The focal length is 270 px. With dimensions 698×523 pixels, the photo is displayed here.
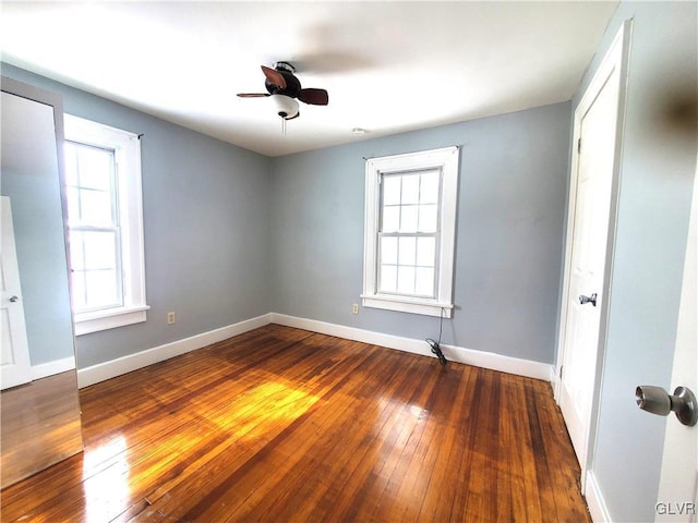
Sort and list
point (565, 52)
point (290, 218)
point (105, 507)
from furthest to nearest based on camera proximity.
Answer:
1. point (290, 218)
2. point (565, 52)
3. point (105, 507)

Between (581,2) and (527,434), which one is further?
(527,434)

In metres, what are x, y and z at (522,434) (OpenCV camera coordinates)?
(1.14, 1.14, 1.77)

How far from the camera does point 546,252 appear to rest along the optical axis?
7.82 feet

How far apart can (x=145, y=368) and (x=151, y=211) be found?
1.52m

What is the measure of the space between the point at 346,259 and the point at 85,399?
104 inches

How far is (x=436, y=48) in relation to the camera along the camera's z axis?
1642 mm

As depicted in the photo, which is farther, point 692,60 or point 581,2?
point 581,2

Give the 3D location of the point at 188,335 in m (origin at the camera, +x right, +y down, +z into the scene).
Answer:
(-1.80, 0.82, 3.02)

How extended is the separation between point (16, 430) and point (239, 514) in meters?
1.37

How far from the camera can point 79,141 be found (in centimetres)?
223

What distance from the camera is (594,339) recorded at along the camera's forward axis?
1.38 m

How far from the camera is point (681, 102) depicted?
0.81m

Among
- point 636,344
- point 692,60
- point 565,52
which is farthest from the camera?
point 565,52

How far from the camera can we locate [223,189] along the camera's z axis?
3.29 m

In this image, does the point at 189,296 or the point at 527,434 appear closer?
the point at 527,434

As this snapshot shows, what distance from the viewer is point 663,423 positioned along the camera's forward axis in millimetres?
792

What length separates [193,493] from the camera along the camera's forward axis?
1330mm

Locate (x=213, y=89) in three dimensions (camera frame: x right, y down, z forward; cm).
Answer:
(-107, -136, 213)

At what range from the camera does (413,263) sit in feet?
10.2

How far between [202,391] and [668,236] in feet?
9.37

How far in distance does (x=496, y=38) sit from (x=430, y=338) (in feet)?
8.30

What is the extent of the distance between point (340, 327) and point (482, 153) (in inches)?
99.2
